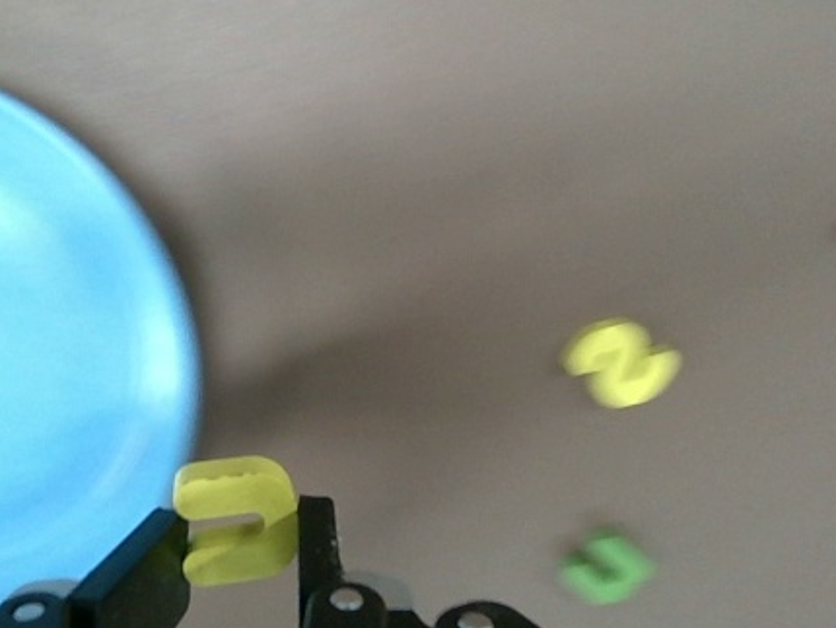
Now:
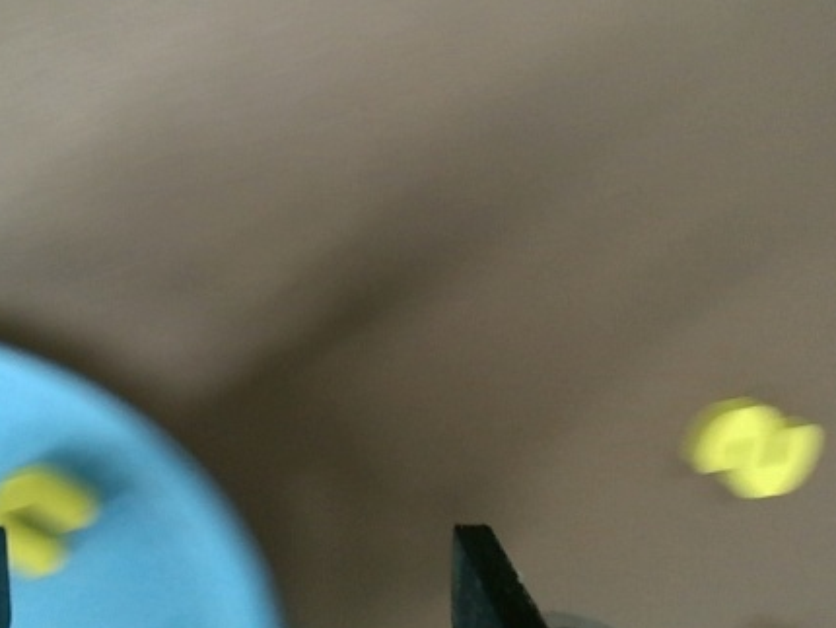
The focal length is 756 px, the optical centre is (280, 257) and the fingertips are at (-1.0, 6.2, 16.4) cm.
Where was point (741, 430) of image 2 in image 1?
[612, 342]
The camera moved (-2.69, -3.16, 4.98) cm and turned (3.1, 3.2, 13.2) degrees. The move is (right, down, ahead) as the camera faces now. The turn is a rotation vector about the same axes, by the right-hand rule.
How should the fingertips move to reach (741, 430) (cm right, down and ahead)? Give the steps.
Match in image 1: (612, 342)
Lens distortion: small
With the camera's turn undone = (612, 342) rotated by (-3.1, -3.2, -13.2) degrees = (580, 309)
Parallax in x = 580 - 741 = -161 px
Pixels from centre = 580 - 280 = 300 px
Depth = (focal length * move right - pixels from centre * move ahead) / parallax = (756 * (-2.69) - 300 * 4.98) / (-161) = (-2033.64 - 1494) / (-161) = -3527.64 / (-161) = 21.9 cm
Right of the camera: about 13.5 cm
Down from the camera: about 5.1 cm
From the fingertips = (right, down, depth) - fingertips = (13.5, 5.1, 21.9) - (-1.0, 6.2, 16.4) = (14.5, -1.1, 5.5) cm
Between the fingers? no
